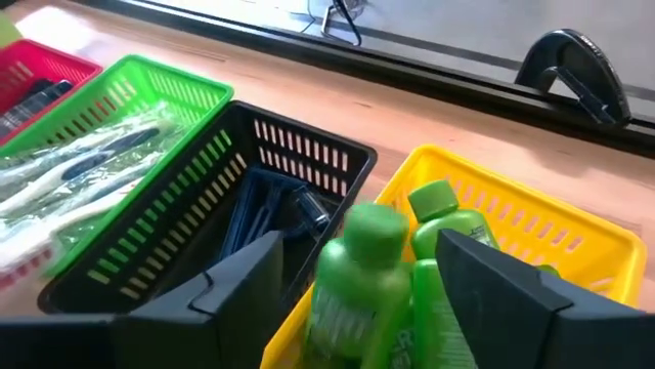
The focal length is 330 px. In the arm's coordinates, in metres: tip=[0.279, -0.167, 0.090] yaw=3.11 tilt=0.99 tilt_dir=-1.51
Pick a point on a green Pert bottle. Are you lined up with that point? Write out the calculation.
Green Pert bottle: pixel (362, 285)
Spot straight below the gripper: (369, 265)
Error right in the image: about -0.003 m
Error up in the image: about -0.007 m
Image right, in the arm's axes = (cos(yaw), sin(yaw)) = (cos(3.11), sin(3.11)) = (-1.000, 0.032)
Image up, in the arm's axes = (-sin(yaw), cos(yaw)) = (-0.032, -1.000)
Move = error right * image right + error up * image up = -0.003 * (-1.000, 0.032) + (-0.007) * (-0.032, -1.000) = (0.003, 0.007) m
New position = tip + move = (0.279, -0.167) + (0.003, 0.007) = (0.282, -0.160) m
Distance to move = sqrt(0.003^2 + 0.007^2) = 0.008 m
Lined up (within 0.02 m)? 0.008 < 0.02, so yes
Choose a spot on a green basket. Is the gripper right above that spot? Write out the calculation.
Green basket: pixel (139, 83)
Spot straight below the gripper: (369, 265)
Error right in the image: about -0.180 m
Error up in the image: about 0.175 m
Image right, in the arm's axes = (cos(yaw), sin(yaw)) = (cos(3.11), sin(3.11)) = (-1.000, 0.032)
Image up, in the arm's axes = (-sin(yaw), cos(yaw)) = (-0.032, -1.000)
Move = error right * image right + error up * image up = -0.180 * (-1.000, 0.032) + 0.175 * (-0.032, -1.000) = (0.174, -0.181) m
New position = tip + move = (0.279, -0.167) + (0.174, -0.181) = (0.453, -0.348) m
Distance to move = sqrt(0.174^2 + (-0.181)^2) = 0.251 m
Lined up (within 0.02 m)? 0.251 >= 0.02, so no
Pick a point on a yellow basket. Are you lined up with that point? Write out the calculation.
Yellow basket: pixel (547, 232)
Spot straight below the gripper: (369, 265)
Error right in the image: about 0.086 m
Error up in the image: about 0.027 m
Image right, in the arm's axes = (cos(yaw), sin(yaw)) = (cos(3.11), sin(3.11)) = (-1.000, 0.032)
Image up, in the arm's axes = (-sin(yaw), cos(yaw)) = (-0.032, -1.000)
Move = error right * image right + error up * image up = 0.086 * (-1.000, 0.032) + 0.027 * (-0.032, -1.000) = (-0.087, -0.024) m
New position = tip + move = (0.279, -0.167) + (-0.087, -0.024) = (0.192, -0.191) m
Distance to move = sqrt((-0.087)^2 + (-0.024)^2) = 0.090 m
Lined up (within 0.02 m)? 0.090 >= 0.02, so no
